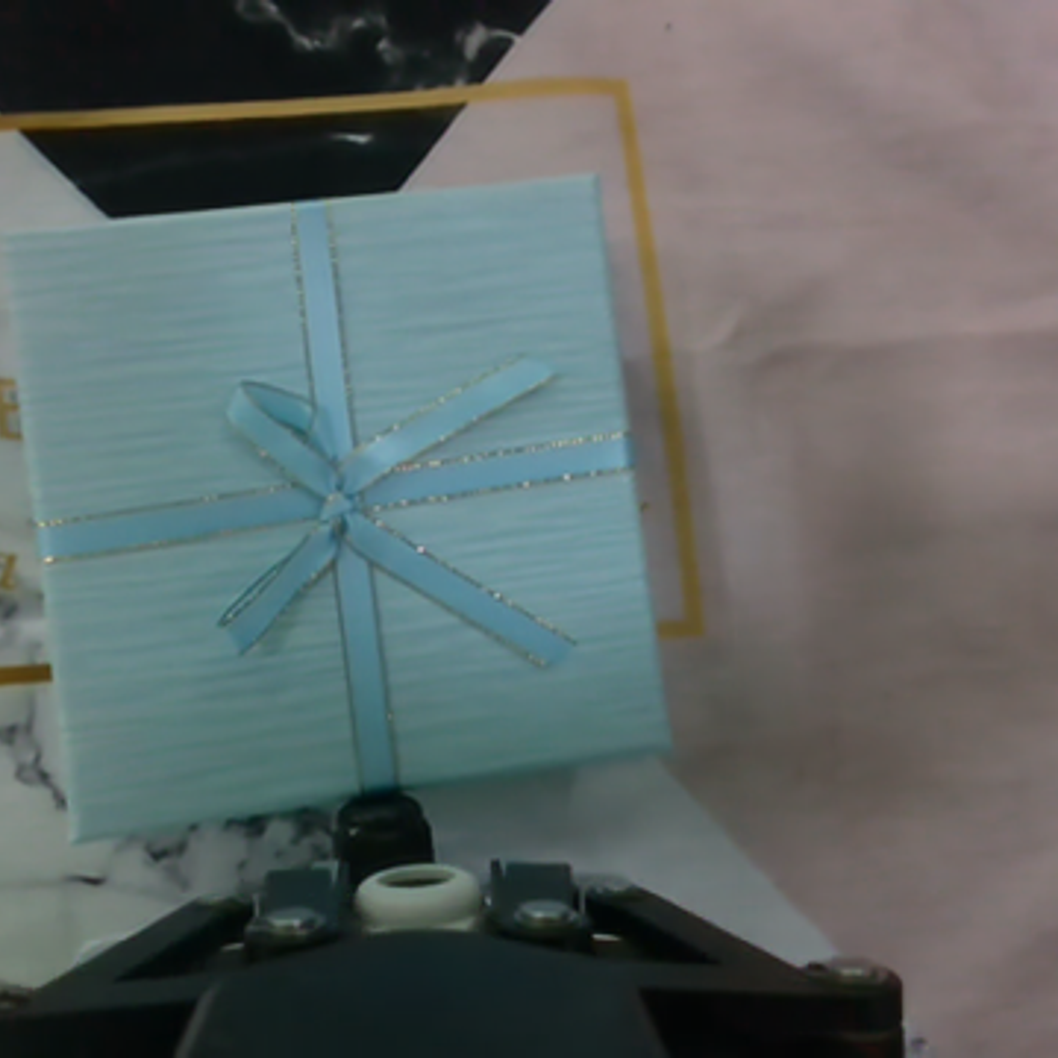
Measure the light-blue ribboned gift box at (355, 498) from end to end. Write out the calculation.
Physical span ≈ 14.9 cm
Endpoints: (41, 538), (630, 464)
Span in the image = √((630 − 41)² + (538 − 464)²) = 594 px
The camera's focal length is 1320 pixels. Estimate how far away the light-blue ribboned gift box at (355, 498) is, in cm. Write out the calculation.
Distance from the camera = focal length × physical span ÷ span in the image = 1320 × 14.9 ÷ 594 = 33.1 cm
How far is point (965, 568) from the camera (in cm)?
42.5
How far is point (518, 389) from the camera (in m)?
0.34
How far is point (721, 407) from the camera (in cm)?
41.6
